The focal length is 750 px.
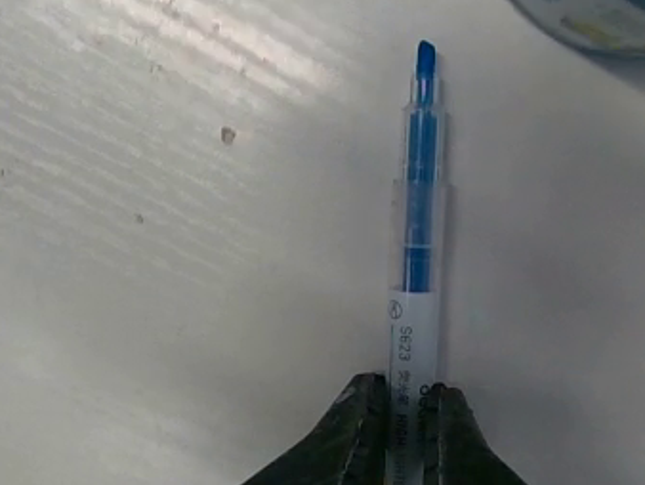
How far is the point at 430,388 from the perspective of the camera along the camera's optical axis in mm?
141

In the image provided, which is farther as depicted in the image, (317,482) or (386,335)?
(386,335)

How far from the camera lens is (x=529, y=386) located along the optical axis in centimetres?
14.8

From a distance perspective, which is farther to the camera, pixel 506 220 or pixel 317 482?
pixel 506 220

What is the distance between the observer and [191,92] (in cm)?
14.5

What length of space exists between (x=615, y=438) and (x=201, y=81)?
109 millimetres

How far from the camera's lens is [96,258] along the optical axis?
0.491 feet

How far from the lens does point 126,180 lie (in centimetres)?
14.7

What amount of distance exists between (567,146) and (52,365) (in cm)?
10.9

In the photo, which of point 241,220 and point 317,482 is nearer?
point 317,482

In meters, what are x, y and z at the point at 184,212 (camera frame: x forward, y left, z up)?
(0.148, 0.025, 0.005)

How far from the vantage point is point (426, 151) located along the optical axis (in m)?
0.141

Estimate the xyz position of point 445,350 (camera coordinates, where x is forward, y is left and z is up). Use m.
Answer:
(0.147, -0.025, -0.022)

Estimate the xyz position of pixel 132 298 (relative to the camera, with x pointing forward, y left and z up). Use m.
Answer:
(0.150, 0.036, -0.011)

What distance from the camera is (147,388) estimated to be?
0.152 meters

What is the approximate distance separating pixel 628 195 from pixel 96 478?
0.121m

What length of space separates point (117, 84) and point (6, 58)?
0.019 m

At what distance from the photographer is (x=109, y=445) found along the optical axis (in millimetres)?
154

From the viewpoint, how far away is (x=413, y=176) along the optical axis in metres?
0.142

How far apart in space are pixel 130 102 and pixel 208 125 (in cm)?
1.4

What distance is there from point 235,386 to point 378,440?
2.01 inches
